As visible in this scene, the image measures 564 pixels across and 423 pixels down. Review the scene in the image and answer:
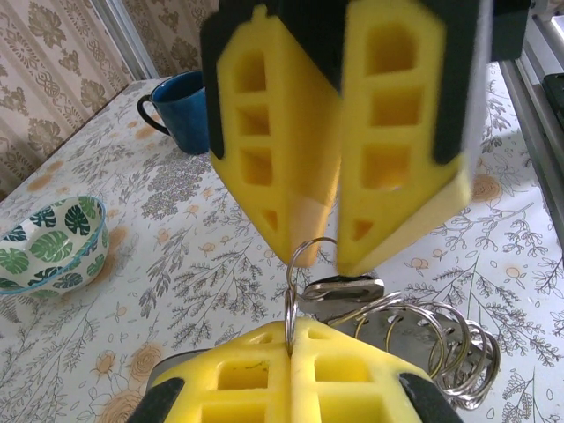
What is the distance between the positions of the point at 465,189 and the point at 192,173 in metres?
0.416

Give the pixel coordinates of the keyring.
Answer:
[441, 348]

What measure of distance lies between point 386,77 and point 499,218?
0.284 m

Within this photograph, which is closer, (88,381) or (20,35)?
(88,381)

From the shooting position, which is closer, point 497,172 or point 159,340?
point 159,340

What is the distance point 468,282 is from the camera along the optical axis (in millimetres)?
264

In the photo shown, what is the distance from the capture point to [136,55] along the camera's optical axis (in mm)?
755

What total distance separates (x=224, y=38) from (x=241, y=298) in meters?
0.246

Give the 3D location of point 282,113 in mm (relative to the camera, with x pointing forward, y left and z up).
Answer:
(84, 1, 24)

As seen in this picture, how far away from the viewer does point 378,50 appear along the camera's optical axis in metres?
0.073

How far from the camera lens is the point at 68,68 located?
0.637m

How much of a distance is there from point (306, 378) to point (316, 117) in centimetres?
6.8

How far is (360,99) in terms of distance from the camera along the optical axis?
0.073 m

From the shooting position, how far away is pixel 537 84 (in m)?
0.419

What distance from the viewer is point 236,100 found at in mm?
90

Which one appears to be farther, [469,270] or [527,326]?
[469,270]

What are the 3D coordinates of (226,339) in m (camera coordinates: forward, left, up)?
(0.277, 0.047, -0.103)

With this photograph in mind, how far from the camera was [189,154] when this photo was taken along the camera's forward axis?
1.607 feet

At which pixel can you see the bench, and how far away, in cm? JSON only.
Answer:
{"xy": [177, 265], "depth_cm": 34.5}
